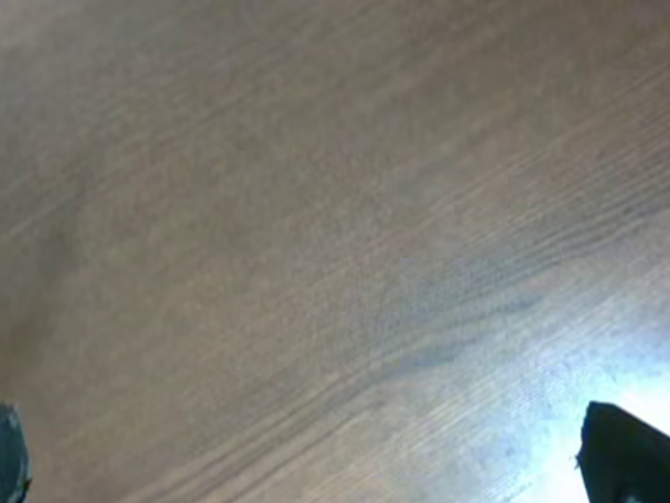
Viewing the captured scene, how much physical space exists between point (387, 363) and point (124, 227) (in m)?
0.156

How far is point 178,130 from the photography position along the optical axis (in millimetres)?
293

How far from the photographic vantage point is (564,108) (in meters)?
0.314

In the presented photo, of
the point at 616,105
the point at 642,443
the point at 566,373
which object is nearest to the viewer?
the point at 642,443

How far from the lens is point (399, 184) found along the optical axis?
0.983ft

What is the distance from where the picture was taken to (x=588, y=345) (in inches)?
11.71

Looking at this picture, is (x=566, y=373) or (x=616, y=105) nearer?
(x=566, y=373)

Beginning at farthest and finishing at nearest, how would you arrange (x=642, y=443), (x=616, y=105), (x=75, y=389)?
1. (x=616, y=105)
2. (x=75, y=389)
3. (x=642, y=443)

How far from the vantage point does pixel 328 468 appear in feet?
0.913

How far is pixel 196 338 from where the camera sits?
28.0 centimetres

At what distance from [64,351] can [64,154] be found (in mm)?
106

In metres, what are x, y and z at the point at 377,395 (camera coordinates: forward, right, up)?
(0.285, 0.021, -0.074)

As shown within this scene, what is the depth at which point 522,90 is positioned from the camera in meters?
0.313

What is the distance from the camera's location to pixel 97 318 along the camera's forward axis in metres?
0.277

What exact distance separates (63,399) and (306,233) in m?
0.152

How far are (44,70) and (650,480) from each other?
0.324 meters

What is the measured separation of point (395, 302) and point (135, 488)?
16.2 centimetres

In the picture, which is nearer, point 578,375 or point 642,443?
point 642,443

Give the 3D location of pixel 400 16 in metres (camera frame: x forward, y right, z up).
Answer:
(0.313, 0.037, 0.135)

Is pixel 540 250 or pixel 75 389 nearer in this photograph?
pixel 75 389

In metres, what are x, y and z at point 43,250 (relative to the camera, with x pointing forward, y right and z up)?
(0.279, -0.156, 0.000)

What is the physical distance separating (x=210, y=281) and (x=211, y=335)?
2.8 centimetres

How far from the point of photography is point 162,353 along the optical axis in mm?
278
